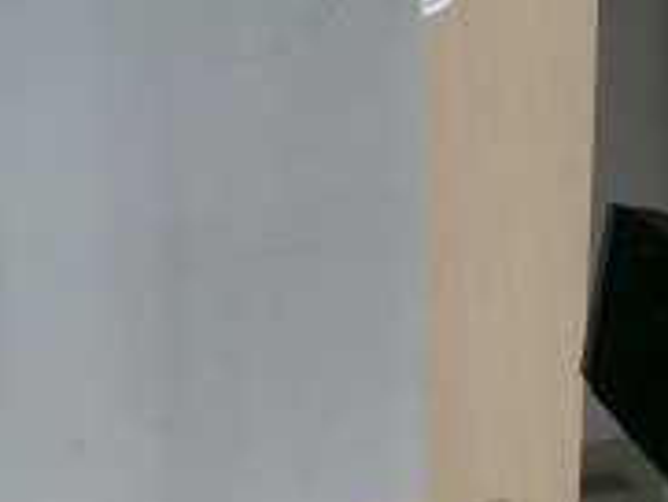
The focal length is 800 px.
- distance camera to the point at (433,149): 12.8 in
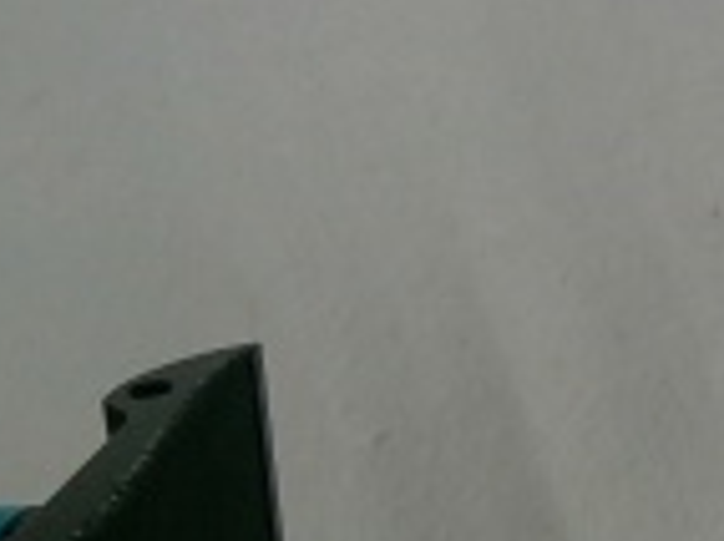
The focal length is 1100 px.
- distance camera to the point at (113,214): 7.5 in
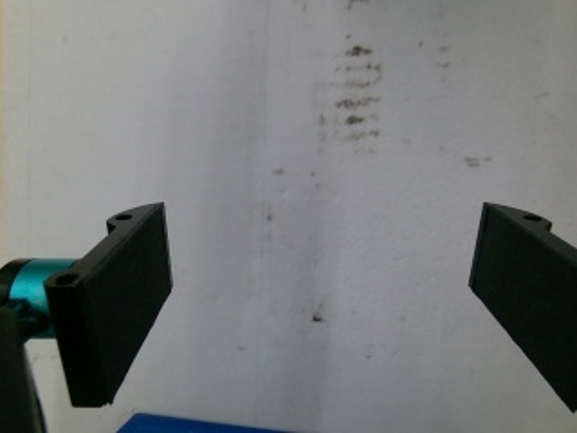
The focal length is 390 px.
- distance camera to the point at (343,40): 10.2 in
